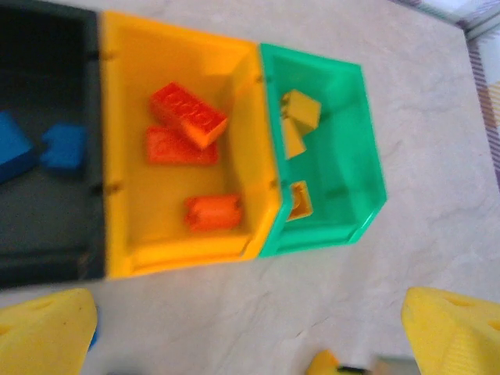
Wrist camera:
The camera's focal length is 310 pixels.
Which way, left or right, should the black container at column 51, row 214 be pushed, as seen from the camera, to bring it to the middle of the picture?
right
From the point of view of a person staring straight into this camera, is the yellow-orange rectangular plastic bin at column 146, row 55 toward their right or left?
right
